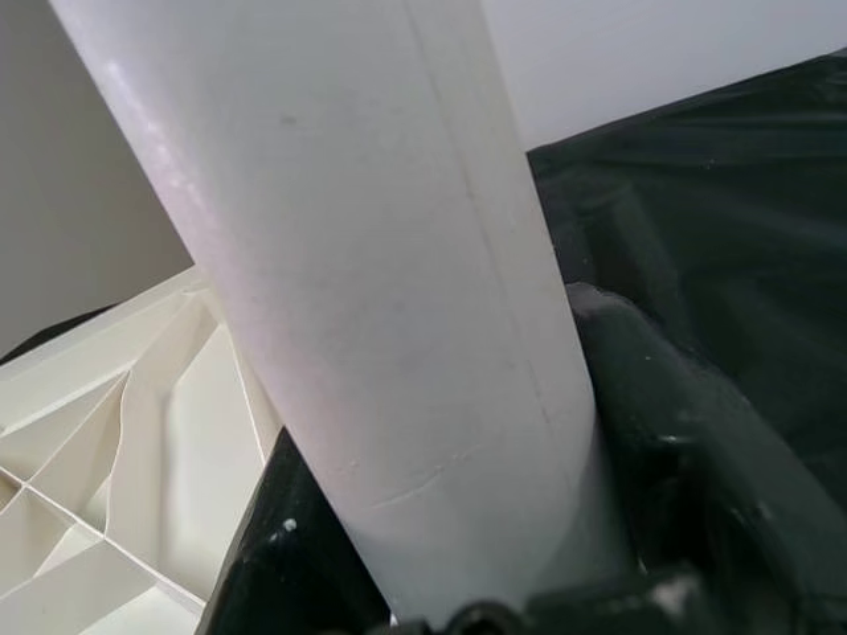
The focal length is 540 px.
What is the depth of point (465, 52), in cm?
6.4
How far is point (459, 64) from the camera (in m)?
0.063
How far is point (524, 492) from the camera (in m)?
0.058
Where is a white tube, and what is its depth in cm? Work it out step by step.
Location: (324, 144)
Endpoints: (237, 338), (530, 177)
Size in pixels = sqrt((530 - 237)**2 + (338 - 177)**2) = 334 px
Real size ~ 3.8 cm
Distance from the camera = focal length * real size / size in pixels = 540 * 3.8 / 334 = 6.1 cm
